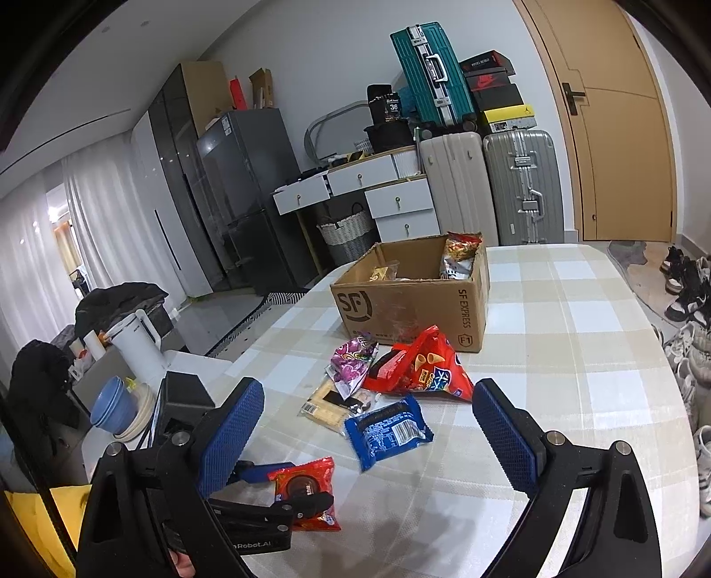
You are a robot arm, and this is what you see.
depth of the surface at (362, 86)
(Unit: centimetres) Number only.
Answer:
149.3
At which pixel can you see a packet, and how far away, in centimetres? If it isn't there, say "not visible".
Answer:
(306, 484), 20.3 cm
